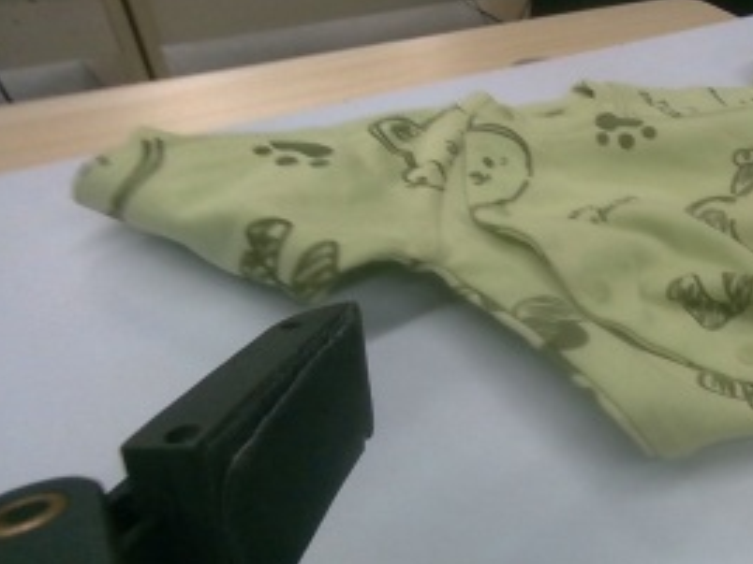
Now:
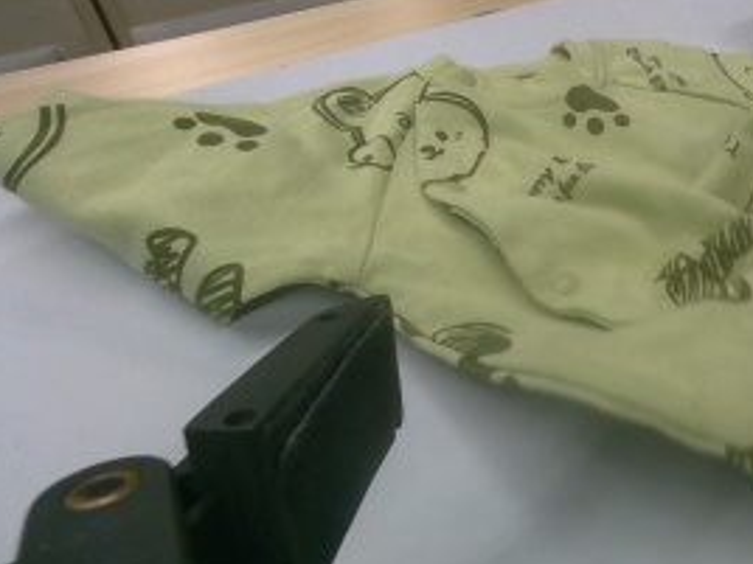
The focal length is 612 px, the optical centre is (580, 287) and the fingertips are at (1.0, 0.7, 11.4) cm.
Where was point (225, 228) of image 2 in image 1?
[314, 219]
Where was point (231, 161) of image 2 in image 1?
[308, 174]
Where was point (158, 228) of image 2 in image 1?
[257, 218]
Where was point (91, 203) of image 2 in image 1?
[193, 207]
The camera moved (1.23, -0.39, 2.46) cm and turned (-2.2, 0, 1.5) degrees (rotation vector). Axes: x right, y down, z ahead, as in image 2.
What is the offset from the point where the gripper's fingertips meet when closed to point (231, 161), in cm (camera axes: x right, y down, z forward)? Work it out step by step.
Match in image 1: (308, 174)
Lens distortion: small
Without the rotation = (308, 174) rotated by (2.2, 0, -1.5) degrees = (303, 157)
Disparity in x = 303 - 231 = 72 px
Pixels from centre = 303 - 580 = -277 px
Depth = (focal length * move right - pixels from centre * move ahead) / disparity = (612 * 1.23 - (-277) * 2.46) / 72 = (752.76 - (-681.42)) / 72 = 1434.18 / 72 = 19.9 cm
Right of the camera = (x - centre x) * depth / focal length = (231 - 580) * 19.9 / 612 = -11.3 cm
Down from the camera = (y - centre y) * depth / focal length = (161 - 287) * 19.9 / 612 = -4.1 cm
Offset = (right, down, depth) - fingertips = (-11.3, -4.1, 19.9) - (1.0, 0.7, 11.4) = (-12.3, -4.8, 8.5) cm
Is that point where the fingertips would close? no
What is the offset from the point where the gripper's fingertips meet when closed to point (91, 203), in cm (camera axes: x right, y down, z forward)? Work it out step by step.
Match in image 1: (193, 207)
Lens distortion: small
Without the rotation = (193, 207) rotated by (2.2, 0, -1.5) degrees = (189, 193)
Disparity in x = 189 - 91 = 98 px
Pixels from centre = 189 - 580 = -391 px
Depth = (focal length * move right - pixels from centre * move ahead) / disparity = (612 * 1.23 - (-391) * 2.46) / 98 = (752.76 - (-961.86)) / 98 = 1714.62 / 98 = 17.5 cm
Right of the camera ≈ -14.1 cm
Down from the camera ≈ -2.5 cm
Offset = (right, down, depth) - fingertips = (-14.1, -2.5, 17.5) - (1.0, 0.7, 11.4) = (-15.1, -3.2, 6.1) cm
Is that point where the fingertips would close? no
